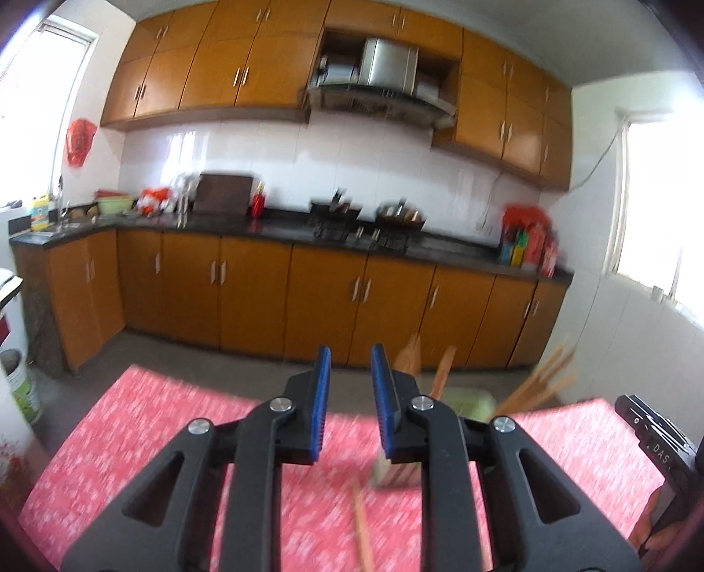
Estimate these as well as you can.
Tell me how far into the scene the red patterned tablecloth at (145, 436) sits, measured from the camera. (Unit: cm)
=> I'd say 27.8 cm.
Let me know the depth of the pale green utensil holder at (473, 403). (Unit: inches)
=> About 12.3 in from the camera.
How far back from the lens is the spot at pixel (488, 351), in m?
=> Maybe 1.664 m.
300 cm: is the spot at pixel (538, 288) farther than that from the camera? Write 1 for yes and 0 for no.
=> 0
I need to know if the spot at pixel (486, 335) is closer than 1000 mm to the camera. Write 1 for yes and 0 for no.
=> 0
